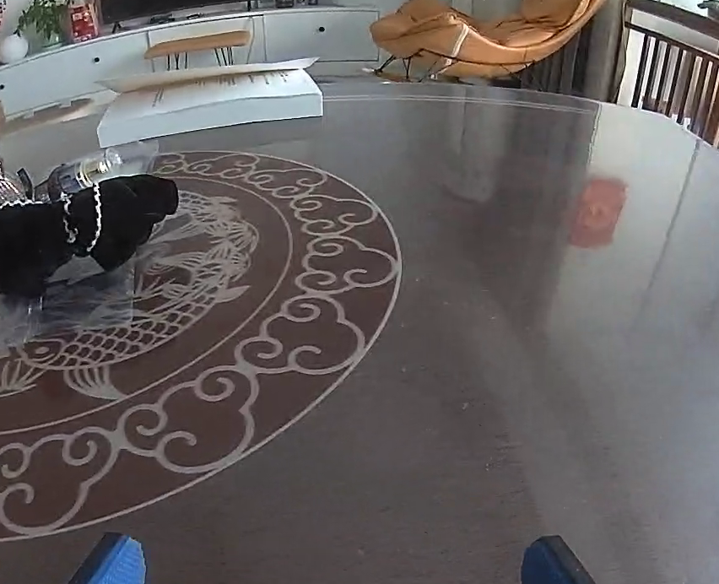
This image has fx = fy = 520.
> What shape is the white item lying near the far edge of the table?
Flat and rectangular
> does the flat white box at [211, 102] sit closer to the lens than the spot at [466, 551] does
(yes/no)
no
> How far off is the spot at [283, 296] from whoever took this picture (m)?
around 0.241 m
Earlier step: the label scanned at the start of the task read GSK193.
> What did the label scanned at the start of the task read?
The label read GSK193.
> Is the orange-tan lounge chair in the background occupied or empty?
Empty
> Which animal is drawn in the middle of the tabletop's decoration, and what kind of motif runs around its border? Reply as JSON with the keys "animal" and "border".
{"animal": "fish", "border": "cloud-like swirls"}
